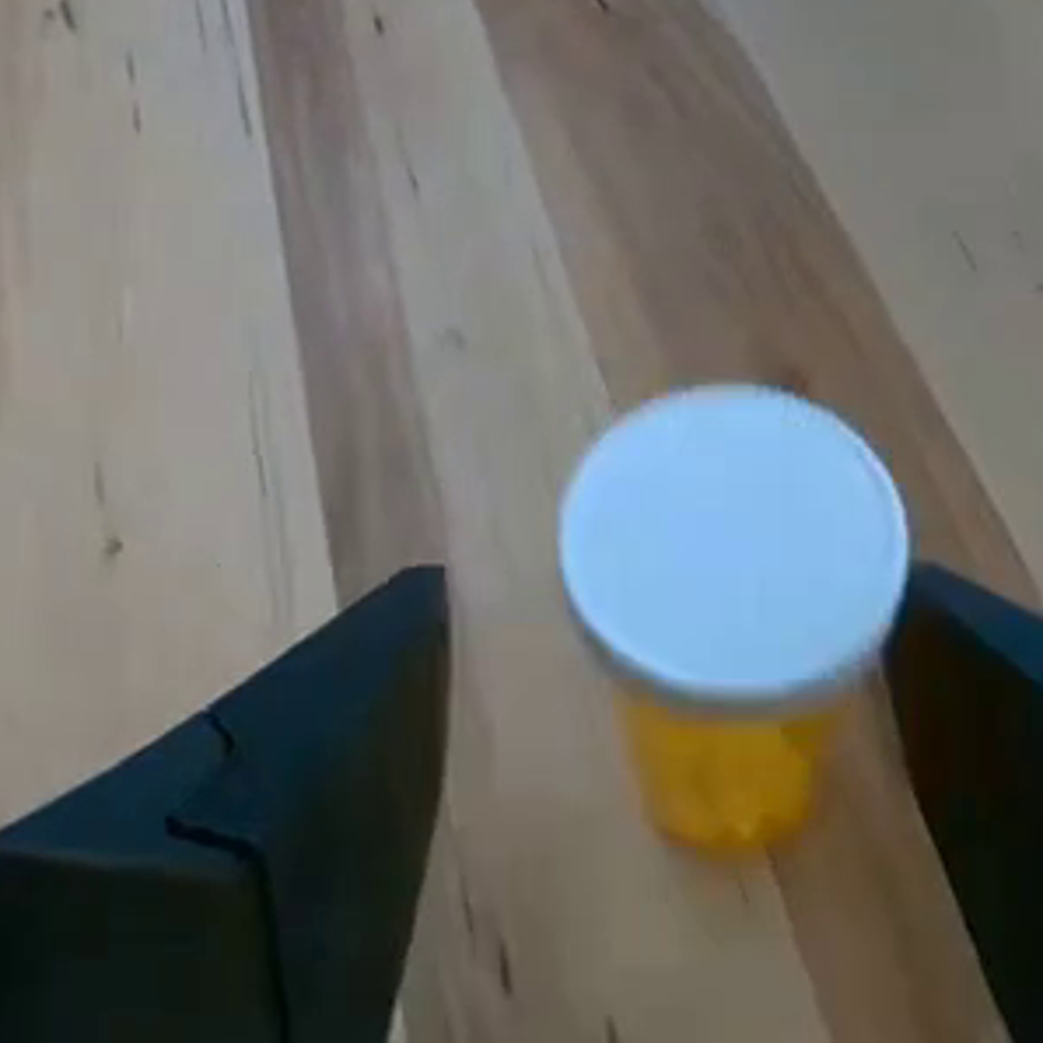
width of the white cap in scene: 2.5 cm.
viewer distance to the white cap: 8.4 cm.
